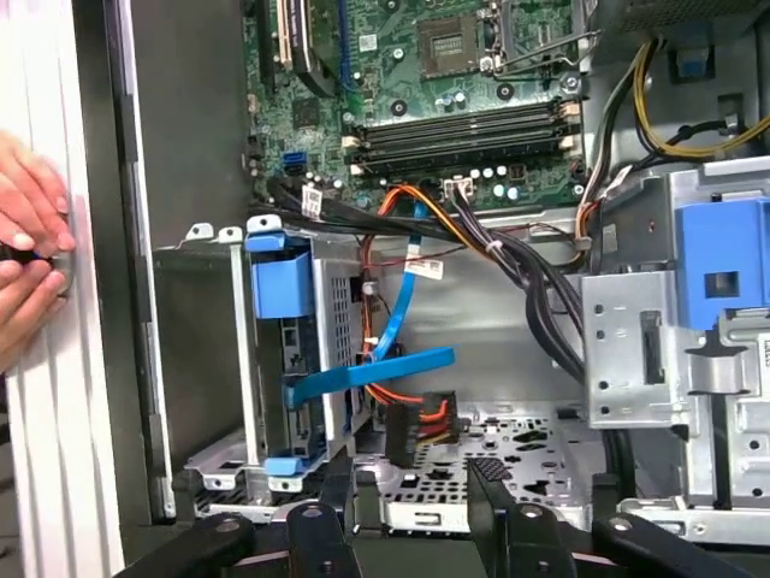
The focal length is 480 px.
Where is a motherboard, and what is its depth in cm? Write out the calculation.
Position in the image: (375, 95)
Endpoints: (248, 105), (580, 105)
Apparent size = 580 - 248 = 332 px
Real size: about 24.3 cm
Distance from the camera = focal length * real size / apparent size = 480 * 24.3 / 332 = 35.1 cm
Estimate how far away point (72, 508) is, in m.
0.46
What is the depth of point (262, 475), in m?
0.23
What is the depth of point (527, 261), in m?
0.27
